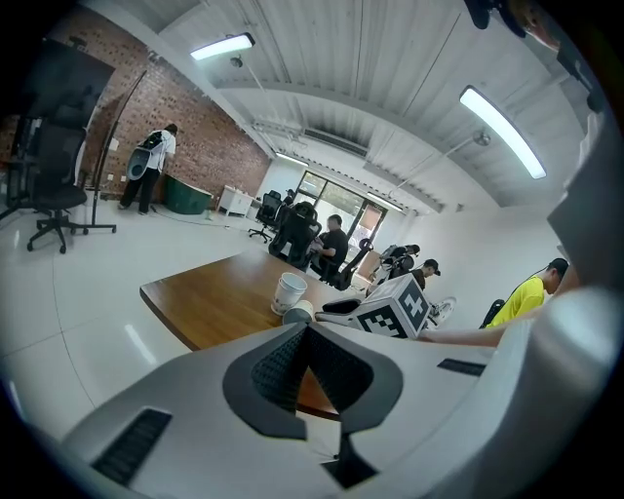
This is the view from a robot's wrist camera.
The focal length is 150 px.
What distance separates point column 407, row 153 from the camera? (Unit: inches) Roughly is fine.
89 in

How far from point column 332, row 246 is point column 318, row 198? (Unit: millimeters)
3097 mm

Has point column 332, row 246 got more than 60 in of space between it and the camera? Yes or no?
yes

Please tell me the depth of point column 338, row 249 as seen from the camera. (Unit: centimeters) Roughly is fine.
201 cm

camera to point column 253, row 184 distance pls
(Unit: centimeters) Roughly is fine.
510 cm

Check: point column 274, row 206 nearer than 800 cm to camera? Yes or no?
yes

